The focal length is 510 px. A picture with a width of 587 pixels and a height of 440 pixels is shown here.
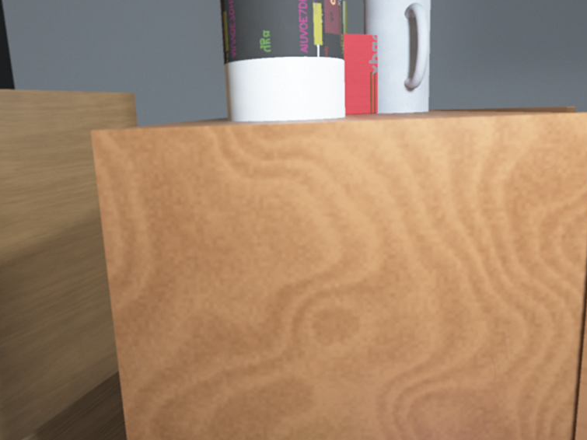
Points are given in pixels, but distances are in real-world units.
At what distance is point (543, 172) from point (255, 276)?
14.2 cm

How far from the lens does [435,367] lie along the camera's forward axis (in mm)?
254

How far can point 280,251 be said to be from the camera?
0.799ft

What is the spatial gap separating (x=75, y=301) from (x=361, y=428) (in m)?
0.692

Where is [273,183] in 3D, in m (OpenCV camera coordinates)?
(-0.009, -0.017, 0.237)

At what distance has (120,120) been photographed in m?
0.917

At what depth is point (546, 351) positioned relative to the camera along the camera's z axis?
0.250 metres

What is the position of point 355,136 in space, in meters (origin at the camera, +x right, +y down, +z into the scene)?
(0.028, -0.038, 0.231)

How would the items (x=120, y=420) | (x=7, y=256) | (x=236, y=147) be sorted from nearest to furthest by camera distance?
(x=236, y=147) → (x=120, y=420) → (x=7, y=256)

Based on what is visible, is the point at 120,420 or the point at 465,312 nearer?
the point at 465,312

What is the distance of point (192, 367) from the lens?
10.16 inches

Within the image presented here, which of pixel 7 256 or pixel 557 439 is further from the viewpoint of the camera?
pixel 7 256

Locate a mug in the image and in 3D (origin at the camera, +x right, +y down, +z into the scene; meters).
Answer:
(400, 47), at (0.103, -0.166, 0.491)

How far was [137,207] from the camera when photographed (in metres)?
0.241

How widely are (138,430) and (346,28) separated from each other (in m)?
0.474

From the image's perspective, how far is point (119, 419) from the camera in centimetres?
53.2

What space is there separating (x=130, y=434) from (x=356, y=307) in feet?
0.447

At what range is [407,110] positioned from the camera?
19.82 inches
